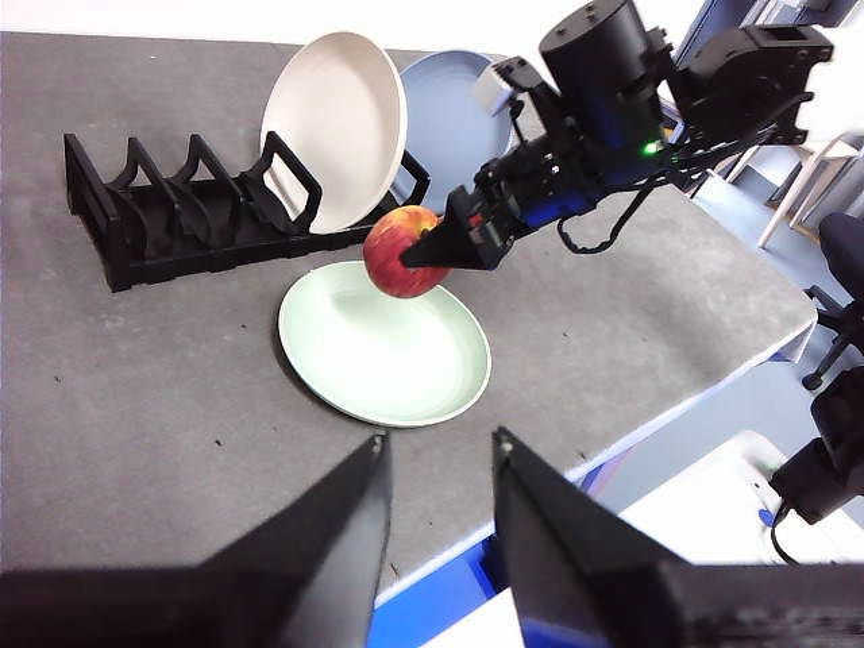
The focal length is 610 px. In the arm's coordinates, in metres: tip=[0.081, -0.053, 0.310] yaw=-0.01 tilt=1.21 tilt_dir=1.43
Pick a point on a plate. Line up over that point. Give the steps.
Plate: at (385, 344)
Where the gripper would land: below the picture
Offset right in the picture ≈ 0.045 m
Offset up in the picture ≈ 0.332 m
Picture right, in the arm's axes = (cos(yaw), sin(yaw)) = (cos(-0.01), sin(-0.01)) = (1.000, -0.010)
Picture up, in the arm's axes = (-sin(yaw), cos(yaw)) = (0.010, 1.000)
Move = offset right · picture right + offset up · picture up = 0.045 · (1.000, -0.010) + 0.332 · (0.010, 1.000) = (0.048, 0.332) m
Target = tip + move = (0.081, -0.053) + (0.048, 0.332) = (0.129, 0.279) m
Distance to move = √(0.048² + 0.332²) = 0.335 m
Already lined up (within 0.02 m)? 0.335 ≥ 0.02, so no
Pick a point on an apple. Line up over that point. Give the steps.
Apple: at (402, 251)
Where the gripper would land: below the picture
Offset right in the picture ≈ 0.031 m
Offset up in the picture ≈ 0.333 m
Picture right, in the arm's axes = (cos(yaw), sin(yaw)) = (cos(-0.01), sin(-0.01)) = (1.000, -0.010)
Picture up, in the arm's axes = (-sin(yaw), cos(yaw)) = (0.010, 1.000)
Move = offset right · picture right + offset up · picture up = 0.031 · (1.000, -0.010) + 0.333 · (0.010, 1.000) = (0.034, 0.333) m
Target = tip + move = (0.081, -0.053) + (0.034, 0.333) = (0.115, 0.280) m
Distance to move = √(0.034² + 0.333²) = 0.335 m
Already lined up (within 0.02 m)? 0.335 ≥ 0.02, so no
